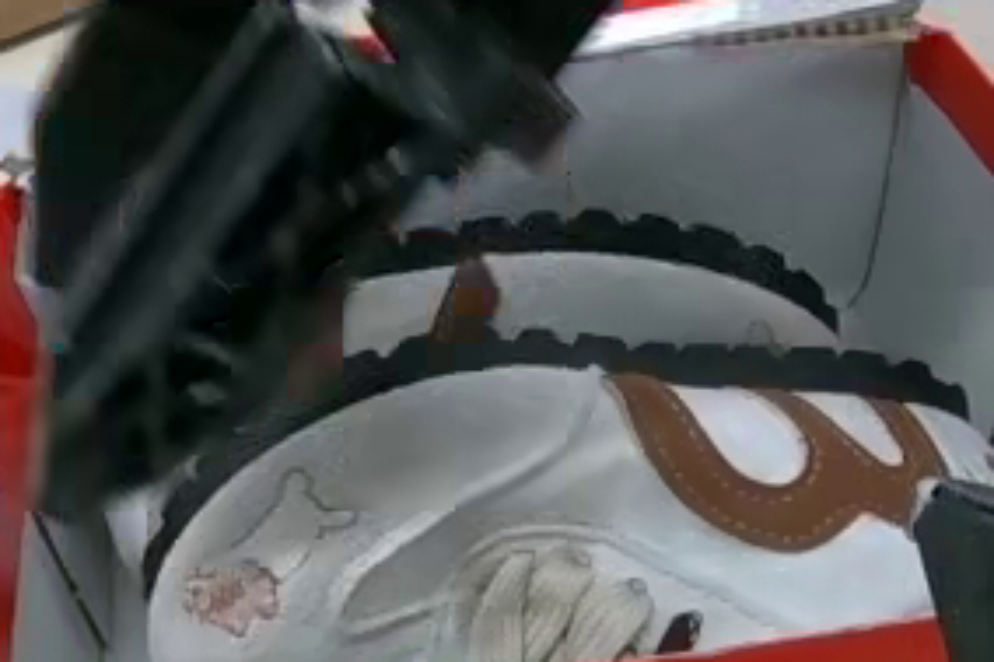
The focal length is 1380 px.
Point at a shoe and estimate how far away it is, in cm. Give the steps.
Pixel: (502, 509)
Edges: (148, 556), (979, 437)
Size in the image = sqrt((979 - 148)^2 + (556 - 437)^2) = 839 px
True size: about 14.4 cm
Depth = focal length * true size / size in the image = 1380 * 14.4 / 839 = 23.7 cm
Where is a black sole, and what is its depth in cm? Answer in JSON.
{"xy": [369, 376], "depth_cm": 23.4}
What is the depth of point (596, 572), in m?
0.217
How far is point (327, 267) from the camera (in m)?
0.185
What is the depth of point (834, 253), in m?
0.304
